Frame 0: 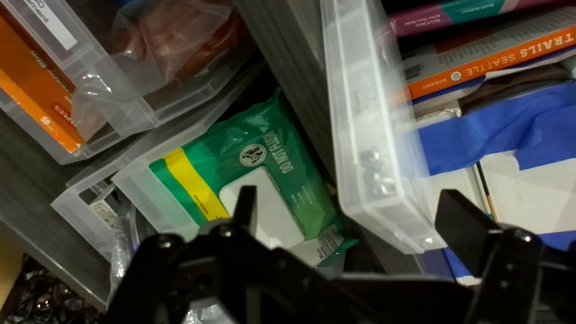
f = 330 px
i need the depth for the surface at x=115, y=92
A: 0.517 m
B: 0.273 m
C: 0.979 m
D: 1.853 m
B
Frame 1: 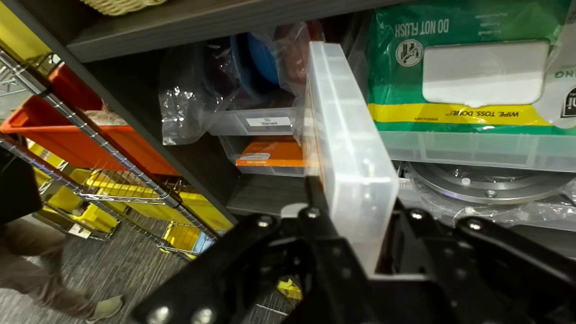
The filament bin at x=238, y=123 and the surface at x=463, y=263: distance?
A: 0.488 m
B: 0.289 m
A
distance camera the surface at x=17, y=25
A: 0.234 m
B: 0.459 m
B
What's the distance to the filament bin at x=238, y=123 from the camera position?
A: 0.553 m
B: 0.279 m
A
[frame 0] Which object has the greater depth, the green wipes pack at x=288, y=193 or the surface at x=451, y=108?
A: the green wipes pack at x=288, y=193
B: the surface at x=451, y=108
A
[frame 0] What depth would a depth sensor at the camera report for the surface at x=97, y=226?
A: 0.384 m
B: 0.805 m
A
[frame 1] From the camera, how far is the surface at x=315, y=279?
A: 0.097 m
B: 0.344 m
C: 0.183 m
A
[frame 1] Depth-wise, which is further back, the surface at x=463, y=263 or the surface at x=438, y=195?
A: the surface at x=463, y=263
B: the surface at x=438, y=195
B
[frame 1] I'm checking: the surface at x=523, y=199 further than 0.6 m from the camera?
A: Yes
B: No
B
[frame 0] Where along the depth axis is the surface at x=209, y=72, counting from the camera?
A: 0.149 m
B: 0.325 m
B
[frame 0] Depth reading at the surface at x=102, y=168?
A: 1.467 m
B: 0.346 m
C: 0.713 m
B
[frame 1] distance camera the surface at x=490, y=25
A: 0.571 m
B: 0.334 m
B
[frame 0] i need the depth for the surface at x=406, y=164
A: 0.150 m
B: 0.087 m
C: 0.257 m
A
